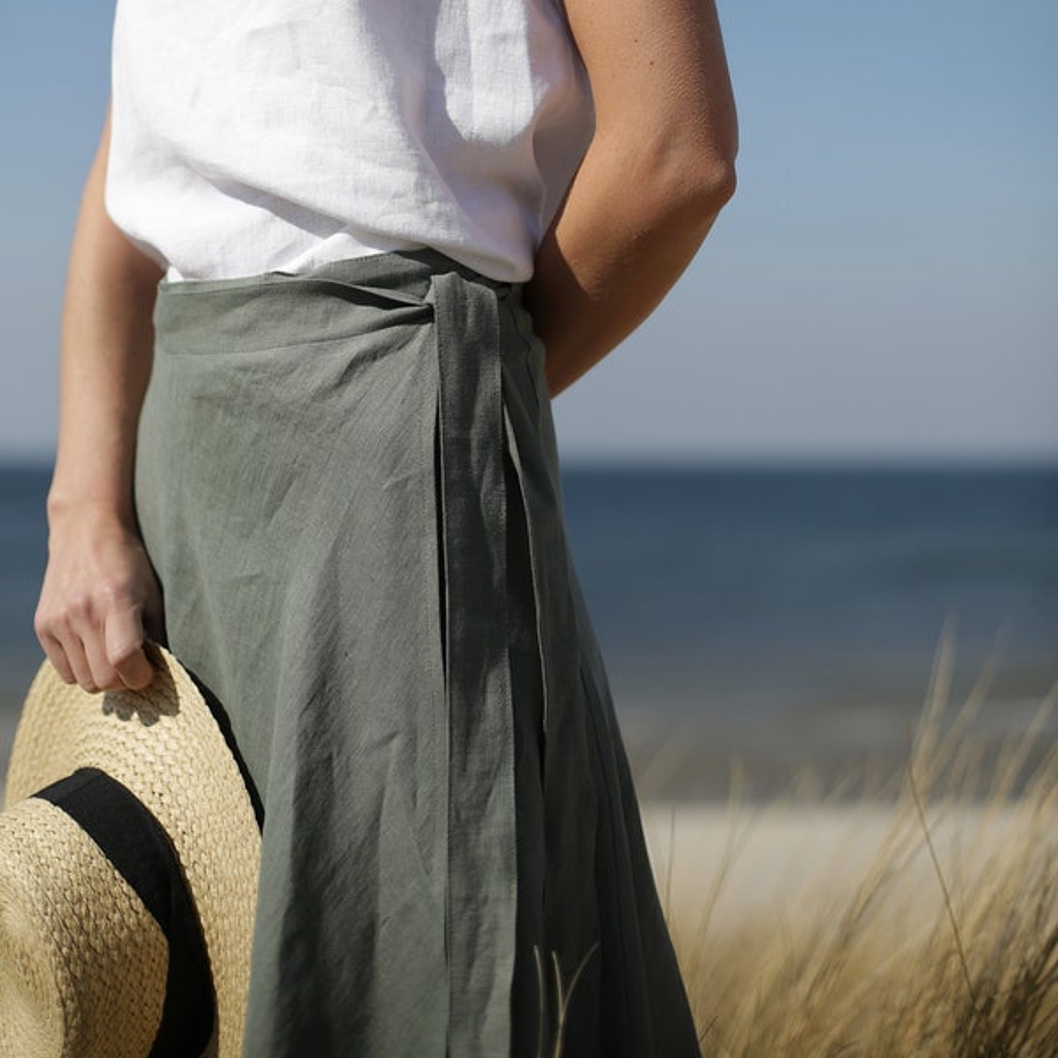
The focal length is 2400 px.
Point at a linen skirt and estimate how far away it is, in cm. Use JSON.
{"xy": [404, 669], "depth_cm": 181.0}
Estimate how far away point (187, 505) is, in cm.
196.0
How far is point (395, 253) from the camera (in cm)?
185.5
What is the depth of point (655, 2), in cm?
182.5
